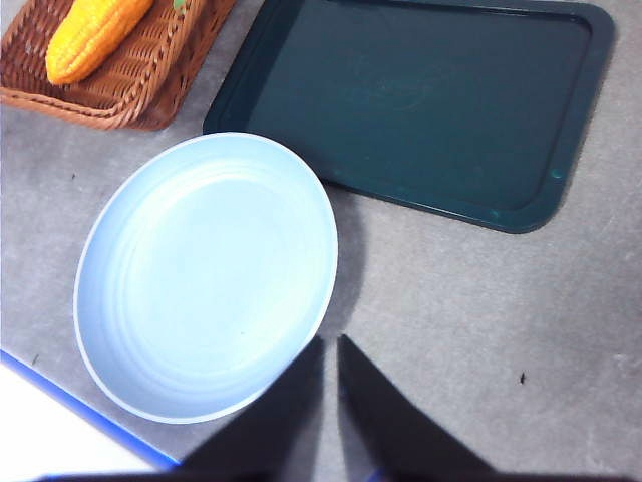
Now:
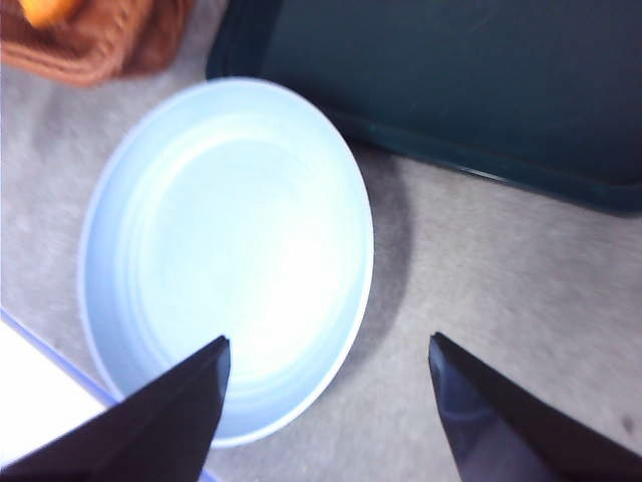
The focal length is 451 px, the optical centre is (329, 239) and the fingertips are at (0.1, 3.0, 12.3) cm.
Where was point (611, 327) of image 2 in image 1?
[507, 309]
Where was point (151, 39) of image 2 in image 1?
[161, 100]
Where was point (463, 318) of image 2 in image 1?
[404, 310]
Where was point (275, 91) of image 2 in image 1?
[264, 142]
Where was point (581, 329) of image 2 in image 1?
[487, 312]
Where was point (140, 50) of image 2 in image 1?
[152, 106]
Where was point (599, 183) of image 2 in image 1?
[497, 209]
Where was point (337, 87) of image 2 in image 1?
[311, 143]
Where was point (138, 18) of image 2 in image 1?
[157, 79]
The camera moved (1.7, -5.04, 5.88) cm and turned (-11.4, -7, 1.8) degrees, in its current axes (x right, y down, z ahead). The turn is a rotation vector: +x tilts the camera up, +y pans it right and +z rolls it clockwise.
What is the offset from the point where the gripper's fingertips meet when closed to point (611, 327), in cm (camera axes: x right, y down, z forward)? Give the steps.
Same point in image 1: (507, 309)
Lens distortion: small
Corrected for the turn = (507, 309) rotated by (11.4, 7, -1.8) degrees = (573, 213)
Parallax in y = 213 − 327 = -114 px
Pixels from centre = 213 − 239 = -26 px
Depth = (focal length × move down − pixels from centre × move ahead) ÷ parallax = (451 × (-5.04) − (-26) × 5.88) ÷ (-114) = (-2273.04 − (-152.88)) ÷ (-114) = -2120.16 ÷ (-114) = 18.6 cm
Right of the camera = (x − centre x) × depth ÷ focal length = (611 − 329) × 18.6 ÷ 451 = 11.6 cm
Down from the camera = (y − centre y) × depth ÷ focal length = (327 − 239) × 18.6 ÷ 451 = 3.6 cm
From the fingertips = (right, down, depth) − fingertips = (11.6, 3.6, 18.6) − (0.1, 3.0, 12.3) = (11.5, 0.6, 6.3) cm
Would the fingertips close on that exact spot? no
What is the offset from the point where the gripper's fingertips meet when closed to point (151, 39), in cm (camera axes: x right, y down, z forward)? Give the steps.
Same point in image 1: (161, 100)
Lens distortion: small
Corrected for the turn = (161, 100) rotated by (11.4, 7, -1.8) degrees = (204, 7)
Parallax in x = 204 − 151 = 53 px
Pixels from centre = 204 − 329 = -125 px
Depth = (focal length × move right − pixels from centre × move ahead) ÷ parallax = (451 × 1.7 − (-125) × 5.88) ÷ 53 = (766.7 − (-735)) ÷ 53 = 1501.7 ÷ 53 = 28.3 cm
Right of the camera ≈ -11.0 cm
Down from the camera ≈ -12.4 cm
From the fingertips = (right, down, depth) − fingertips = (-11.0, -12.4, 28.3) − (0.1, 3.0, 12.3) = (-11.1, -15.4, 16.0) cm
Would the fingertips close on that exact spot? no
